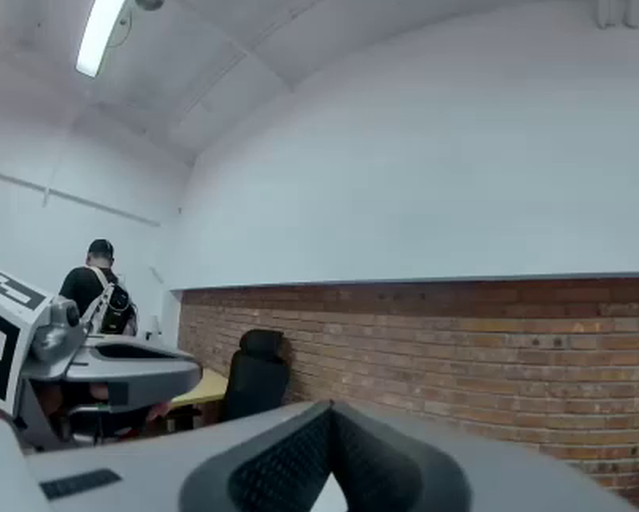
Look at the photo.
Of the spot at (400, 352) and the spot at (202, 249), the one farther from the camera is the spot at (202, 249).
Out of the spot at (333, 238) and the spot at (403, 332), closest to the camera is the spot at (403, 332).
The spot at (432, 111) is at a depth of forty inches.
